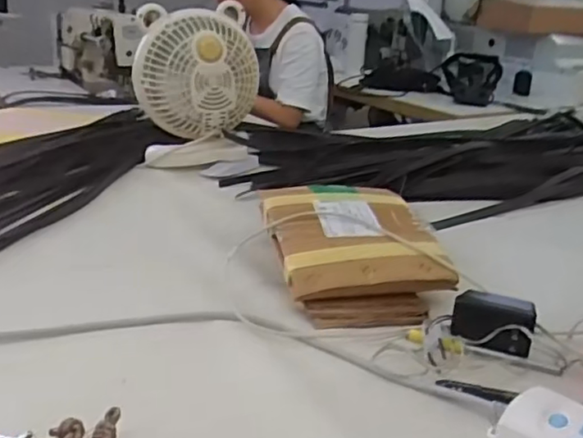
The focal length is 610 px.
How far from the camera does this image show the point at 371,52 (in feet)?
7.77

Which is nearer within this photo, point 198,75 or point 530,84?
point 198,75

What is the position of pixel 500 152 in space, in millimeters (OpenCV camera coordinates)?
(387, -122, 1126)

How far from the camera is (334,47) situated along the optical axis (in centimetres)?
254.9

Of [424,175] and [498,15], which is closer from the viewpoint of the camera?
[424,175]

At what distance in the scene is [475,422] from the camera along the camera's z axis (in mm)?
496

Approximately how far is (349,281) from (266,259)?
0.11 m

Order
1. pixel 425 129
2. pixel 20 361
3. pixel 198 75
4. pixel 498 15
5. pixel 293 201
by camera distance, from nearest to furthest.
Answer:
1. pixel 20 361
2. pixel 293 201
3. pixel 198 75
4. pixel 425 129
5. pixel 498 15

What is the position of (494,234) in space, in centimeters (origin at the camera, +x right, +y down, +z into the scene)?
(32.8, 2.6, 98.2)

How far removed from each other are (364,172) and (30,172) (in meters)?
0.54

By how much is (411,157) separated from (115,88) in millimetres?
960

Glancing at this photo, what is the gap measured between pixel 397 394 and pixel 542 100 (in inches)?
67.76

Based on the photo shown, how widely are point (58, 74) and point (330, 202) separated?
1.54 meters

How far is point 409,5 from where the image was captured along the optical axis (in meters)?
2.21

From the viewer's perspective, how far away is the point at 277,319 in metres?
0.62

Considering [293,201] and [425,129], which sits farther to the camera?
[425,129]

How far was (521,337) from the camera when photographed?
575mm

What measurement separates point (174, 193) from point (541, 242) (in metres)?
0.57

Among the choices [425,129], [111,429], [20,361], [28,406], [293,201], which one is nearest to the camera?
[111,429]

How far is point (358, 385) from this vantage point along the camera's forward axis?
54.5cm

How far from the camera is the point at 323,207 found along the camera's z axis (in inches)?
29.75

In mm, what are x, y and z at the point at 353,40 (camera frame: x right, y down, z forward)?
(250, -714, 2439)

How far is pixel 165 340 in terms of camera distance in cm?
59.1
